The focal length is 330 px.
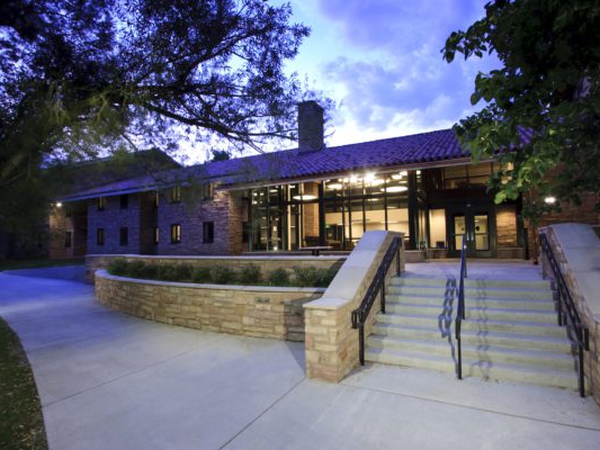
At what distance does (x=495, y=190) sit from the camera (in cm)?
1377

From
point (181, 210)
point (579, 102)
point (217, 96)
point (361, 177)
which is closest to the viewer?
point (579, 102)

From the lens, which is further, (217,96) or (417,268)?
(417,268)

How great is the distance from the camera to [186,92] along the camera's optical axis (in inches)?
247

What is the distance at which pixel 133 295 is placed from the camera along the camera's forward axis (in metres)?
9.66

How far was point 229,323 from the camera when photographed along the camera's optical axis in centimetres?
731

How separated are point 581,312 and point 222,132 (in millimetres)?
6585

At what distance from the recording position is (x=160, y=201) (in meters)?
20.0

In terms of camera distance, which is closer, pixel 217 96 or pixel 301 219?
pixel 217 96

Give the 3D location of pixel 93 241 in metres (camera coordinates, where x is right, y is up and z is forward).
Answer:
(-13.88, -1.12, 23.31)

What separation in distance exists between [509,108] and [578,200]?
256 centimetres

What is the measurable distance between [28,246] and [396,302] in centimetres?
802

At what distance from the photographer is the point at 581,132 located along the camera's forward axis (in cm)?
400

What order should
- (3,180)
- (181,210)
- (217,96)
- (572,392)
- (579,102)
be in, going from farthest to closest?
(181,210), (217,96), (3,180), (572,392), (579,102)

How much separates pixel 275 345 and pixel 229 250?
35.5ft

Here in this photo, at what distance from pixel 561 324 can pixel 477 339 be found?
1.29 metres

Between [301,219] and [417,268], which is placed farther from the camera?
[301,219]

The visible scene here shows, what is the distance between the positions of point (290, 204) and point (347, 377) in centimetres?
1170

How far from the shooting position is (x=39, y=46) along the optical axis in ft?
16.5

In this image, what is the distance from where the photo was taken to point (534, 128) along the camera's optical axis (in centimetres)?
300

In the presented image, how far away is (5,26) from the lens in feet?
10.4

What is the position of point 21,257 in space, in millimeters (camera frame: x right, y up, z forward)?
(-24906, -2904, 31320)

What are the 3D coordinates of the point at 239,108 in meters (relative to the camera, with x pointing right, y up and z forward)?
(-1.21, 2.34, 6.77)
